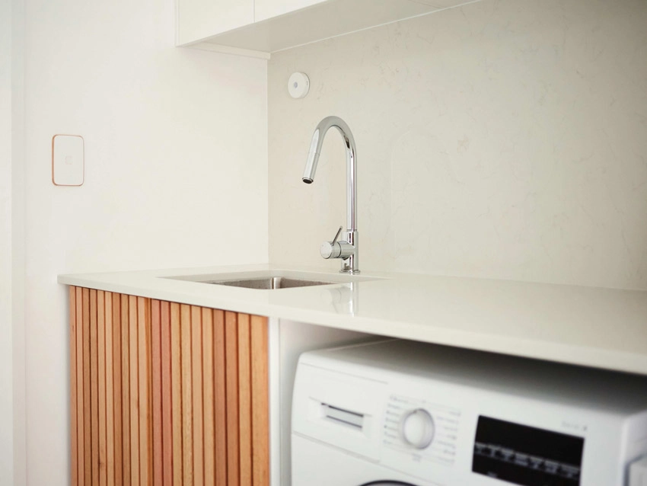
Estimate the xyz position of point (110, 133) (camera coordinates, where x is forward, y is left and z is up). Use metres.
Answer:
(2.03, 0.64, 0.33)

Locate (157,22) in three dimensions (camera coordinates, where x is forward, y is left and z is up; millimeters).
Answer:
(2137, 525, 698)

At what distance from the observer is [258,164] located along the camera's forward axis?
2393 millimetres

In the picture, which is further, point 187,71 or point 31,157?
point 187,71

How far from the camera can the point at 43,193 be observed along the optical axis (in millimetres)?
1897

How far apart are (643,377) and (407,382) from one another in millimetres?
375

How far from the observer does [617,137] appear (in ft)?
4.74

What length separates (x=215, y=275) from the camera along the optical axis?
77.4 inches

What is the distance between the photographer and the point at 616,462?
31.8 inches

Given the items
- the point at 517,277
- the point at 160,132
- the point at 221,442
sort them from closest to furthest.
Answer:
the point at 221,442 < the point at 517,277 < the point at 160,132

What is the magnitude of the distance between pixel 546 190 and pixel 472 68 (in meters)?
0.39

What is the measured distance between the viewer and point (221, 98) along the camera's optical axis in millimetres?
2291

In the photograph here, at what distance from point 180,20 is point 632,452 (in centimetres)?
184

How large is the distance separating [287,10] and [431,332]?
113cm

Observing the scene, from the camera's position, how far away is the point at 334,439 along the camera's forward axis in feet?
3.78

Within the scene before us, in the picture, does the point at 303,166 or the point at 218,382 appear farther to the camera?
the point at 303,166

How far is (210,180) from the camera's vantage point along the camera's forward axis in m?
2.27

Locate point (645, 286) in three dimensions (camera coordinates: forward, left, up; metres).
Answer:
(1.41, -0.67, -0.09)

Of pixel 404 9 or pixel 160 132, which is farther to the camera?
pixel 160 132

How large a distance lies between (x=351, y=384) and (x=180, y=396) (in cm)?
52

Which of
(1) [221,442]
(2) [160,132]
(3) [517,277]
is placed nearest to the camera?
(1) [221,442]

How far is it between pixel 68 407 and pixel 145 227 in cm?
58

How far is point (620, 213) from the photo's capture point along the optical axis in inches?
56.9
